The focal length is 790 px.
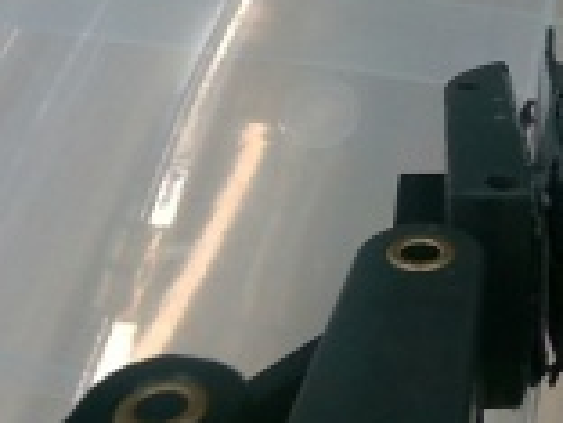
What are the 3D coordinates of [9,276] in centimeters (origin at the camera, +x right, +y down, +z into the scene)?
(-8.7, 2.1, 29.0)

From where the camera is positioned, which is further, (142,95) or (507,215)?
(142,95)

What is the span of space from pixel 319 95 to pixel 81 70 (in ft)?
0.305

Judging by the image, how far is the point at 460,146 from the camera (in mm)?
91

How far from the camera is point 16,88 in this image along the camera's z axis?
31.7cm

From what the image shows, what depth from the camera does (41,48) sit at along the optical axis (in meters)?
0.322

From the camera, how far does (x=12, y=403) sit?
0.905 ft

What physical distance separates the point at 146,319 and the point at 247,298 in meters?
0.034

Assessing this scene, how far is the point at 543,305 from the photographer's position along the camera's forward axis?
8.7cm

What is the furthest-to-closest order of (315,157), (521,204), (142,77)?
(142,77) > (315,157) > (521,204)

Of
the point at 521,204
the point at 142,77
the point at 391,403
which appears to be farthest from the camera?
the point at 142,77

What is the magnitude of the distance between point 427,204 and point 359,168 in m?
0.180

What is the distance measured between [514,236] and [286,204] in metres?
0.201

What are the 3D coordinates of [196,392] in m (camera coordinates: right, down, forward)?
(-0.006, 0.014, 0.066)

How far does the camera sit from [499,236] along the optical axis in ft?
0.267

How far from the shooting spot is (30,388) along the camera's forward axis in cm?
27.7

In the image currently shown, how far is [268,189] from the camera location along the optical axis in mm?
285

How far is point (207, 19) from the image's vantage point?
0.318 meters

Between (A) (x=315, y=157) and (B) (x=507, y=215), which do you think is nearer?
(B) (x=507, y=215)

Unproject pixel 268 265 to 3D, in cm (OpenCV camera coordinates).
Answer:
(-0.3, 1.8, 27.5)

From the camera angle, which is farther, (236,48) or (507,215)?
(236,48)

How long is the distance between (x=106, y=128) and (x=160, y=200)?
0.039 metres

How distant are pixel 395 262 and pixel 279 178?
0.211m
